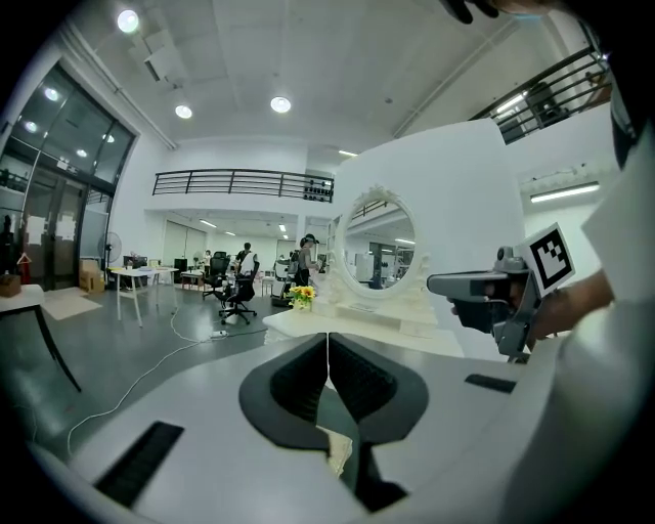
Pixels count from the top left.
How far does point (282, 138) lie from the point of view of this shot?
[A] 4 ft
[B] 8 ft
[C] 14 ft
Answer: [C]
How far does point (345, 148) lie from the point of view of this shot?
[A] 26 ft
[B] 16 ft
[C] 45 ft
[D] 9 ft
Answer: [B]
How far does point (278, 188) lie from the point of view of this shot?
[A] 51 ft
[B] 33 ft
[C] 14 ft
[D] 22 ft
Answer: [C]
